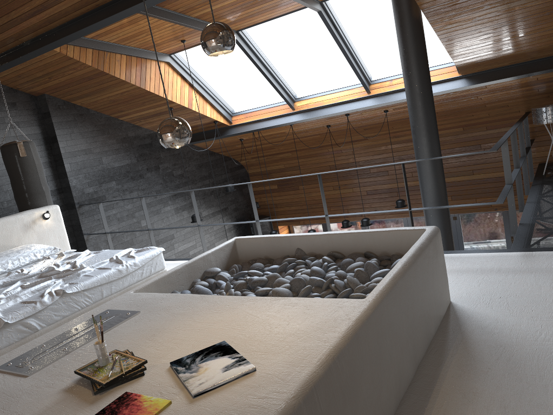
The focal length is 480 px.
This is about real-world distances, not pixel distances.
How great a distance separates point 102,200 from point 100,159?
26.8 inches

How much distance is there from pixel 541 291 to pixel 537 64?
3755 mm

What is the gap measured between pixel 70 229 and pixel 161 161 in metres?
2.17

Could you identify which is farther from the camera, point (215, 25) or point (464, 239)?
point (464, 239)

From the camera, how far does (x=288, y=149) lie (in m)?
10.1

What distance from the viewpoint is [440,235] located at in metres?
3.40

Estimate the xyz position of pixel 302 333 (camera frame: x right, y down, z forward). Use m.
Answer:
(0.12, 0.56, 2.12)

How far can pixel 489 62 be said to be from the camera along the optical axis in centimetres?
603

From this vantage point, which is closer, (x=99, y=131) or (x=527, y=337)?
(x=527, y=337)

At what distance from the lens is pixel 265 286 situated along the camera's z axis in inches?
134

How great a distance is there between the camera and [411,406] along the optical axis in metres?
2.40

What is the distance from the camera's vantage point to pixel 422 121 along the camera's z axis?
5151 mm

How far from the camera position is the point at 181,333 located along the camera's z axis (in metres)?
2.41

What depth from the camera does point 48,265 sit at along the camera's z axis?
15.1ft

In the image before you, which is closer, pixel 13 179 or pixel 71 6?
pixel 71 6

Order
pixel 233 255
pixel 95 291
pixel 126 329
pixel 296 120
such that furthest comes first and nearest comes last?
pixel 296 120, pixel 233 255, pixel 95 291, pixel 126 329

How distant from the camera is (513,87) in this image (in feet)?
22.2

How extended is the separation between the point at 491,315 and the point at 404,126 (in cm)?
583

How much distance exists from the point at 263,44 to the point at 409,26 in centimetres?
251

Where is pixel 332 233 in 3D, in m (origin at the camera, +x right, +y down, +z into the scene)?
(0.44, 0.22, 3.81)

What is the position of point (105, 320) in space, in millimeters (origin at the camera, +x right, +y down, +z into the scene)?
(-1000, 665, 2803)

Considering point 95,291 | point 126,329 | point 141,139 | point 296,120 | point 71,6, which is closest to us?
point 126,329

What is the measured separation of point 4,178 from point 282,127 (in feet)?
14.7
